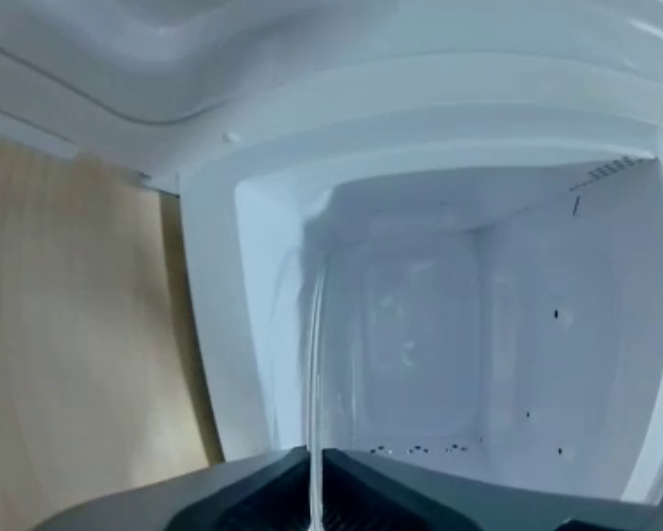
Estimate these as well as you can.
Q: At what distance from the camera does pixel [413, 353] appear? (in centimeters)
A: I'd say 32.3 cm.
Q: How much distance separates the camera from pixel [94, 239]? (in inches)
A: Roughly 3.0 in.
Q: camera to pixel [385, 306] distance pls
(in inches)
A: Maybe 13.1 in.
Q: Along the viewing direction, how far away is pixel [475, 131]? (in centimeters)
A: It's about 8.0 cm away.
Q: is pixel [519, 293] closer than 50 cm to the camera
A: Yes.
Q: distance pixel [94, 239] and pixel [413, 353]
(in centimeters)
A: Estimated: 33.5 cm.
